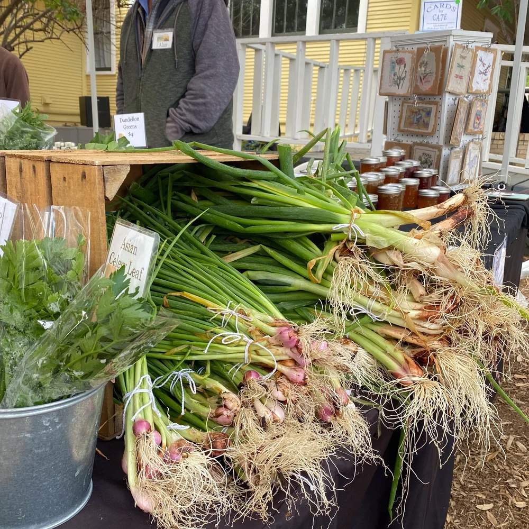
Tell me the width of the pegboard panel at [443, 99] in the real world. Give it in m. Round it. 0.31 m
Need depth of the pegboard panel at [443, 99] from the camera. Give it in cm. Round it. 254 cm
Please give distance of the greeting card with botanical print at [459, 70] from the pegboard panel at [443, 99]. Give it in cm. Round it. 11 cm
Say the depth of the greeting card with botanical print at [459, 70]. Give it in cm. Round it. 254 cm
